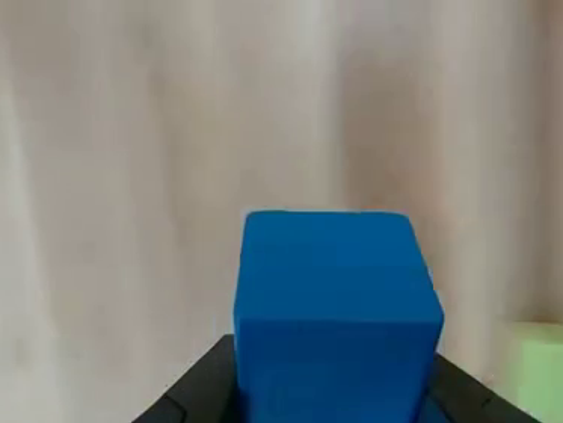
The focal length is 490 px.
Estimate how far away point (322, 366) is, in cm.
7.4
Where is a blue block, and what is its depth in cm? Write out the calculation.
Pixel: (335, 304)
Edges: (237, 366), (428, 370)
Size in the image = sqrt((428 - 237)^2 + (370 - 366)^2) = 191 px
Actual size ≈ 2.9 cm
Depth = focal length * actual size / size in the image = 490 * 2.9 / 191 = 7.4 cm
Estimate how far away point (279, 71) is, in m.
0.19
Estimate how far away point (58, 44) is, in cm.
20.2
